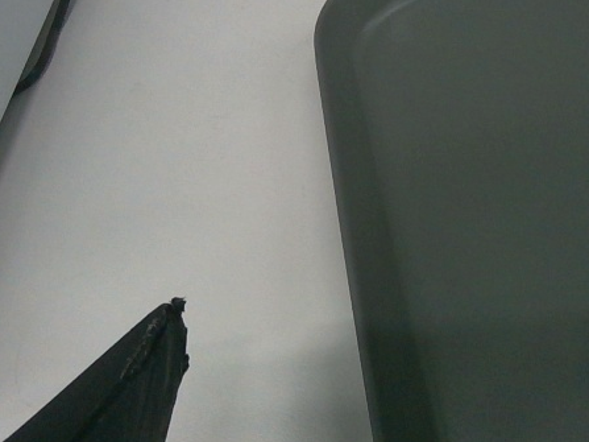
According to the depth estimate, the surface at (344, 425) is 12 centimeters from the camera.
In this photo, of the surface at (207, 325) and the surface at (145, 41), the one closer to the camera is the surface at (207, 325).
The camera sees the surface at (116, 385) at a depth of 8 centimeters.
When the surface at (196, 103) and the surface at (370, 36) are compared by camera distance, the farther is the surface at (196, 103).
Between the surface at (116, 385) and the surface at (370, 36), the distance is 14 centimeters.
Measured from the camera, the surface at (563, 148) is 13 centimeters away.
